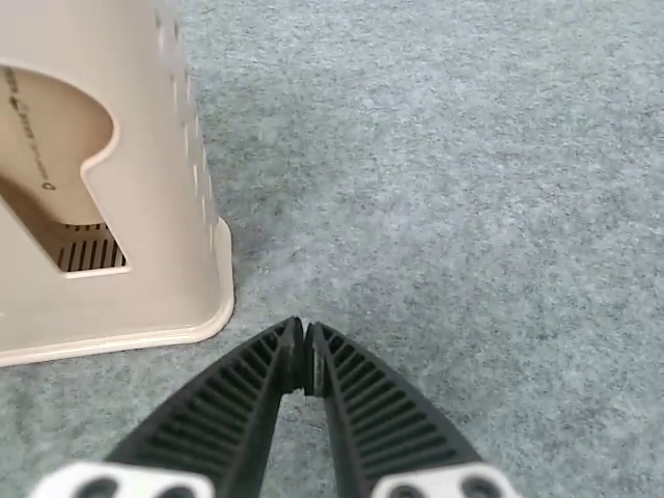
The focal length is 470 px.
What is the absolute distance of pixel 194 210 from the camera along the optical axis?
5.83 inches

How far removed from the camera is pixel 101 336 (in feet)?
0.600

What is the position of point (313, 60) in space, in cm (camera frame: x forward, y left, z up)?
(29.4, 0.9, 11.5)

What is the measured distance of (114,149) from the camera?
0.381 feet

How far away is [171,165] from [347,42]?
21.3cm

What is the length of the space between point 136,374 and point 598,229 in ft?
0.696

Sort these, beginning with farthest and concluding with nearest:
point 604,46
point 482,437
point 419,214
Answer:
point 604,46
point 419,214
point 482,437

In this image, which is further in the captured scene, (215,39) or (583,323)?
(215,39)

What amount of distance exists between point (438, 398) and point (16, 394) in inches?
6.41

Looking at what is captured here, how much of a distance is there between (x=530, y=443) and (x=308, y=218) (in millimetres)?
131

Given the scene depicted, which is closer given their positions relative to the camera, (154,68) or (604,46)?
(154,68)

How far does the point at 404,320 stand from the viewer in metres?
0.198

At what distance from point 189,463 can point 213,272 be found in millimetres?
102

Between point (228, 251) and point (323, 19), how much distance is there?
192mm

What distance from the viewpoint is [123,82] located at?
10.6 centimetres

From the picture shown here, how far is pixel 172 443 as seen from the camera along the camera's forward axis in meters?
0.084

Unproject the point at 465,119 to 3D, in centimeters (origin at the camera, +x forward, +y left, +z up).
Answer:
(26.2, -7.6, 7.0)

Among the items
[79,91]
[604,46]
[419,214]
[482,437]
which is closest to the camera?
[79,91]

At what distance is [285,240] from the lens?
222 mm

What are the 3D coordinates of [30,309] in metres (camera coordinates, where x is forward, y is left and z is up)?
(0.159, 0.100, -0.022)

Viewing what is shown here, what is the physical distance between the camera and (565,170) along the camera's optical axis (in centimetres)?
24.1

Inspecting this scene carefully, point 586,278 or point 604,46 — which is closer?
point 586,278

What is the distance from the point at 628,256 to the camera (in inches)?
8.36
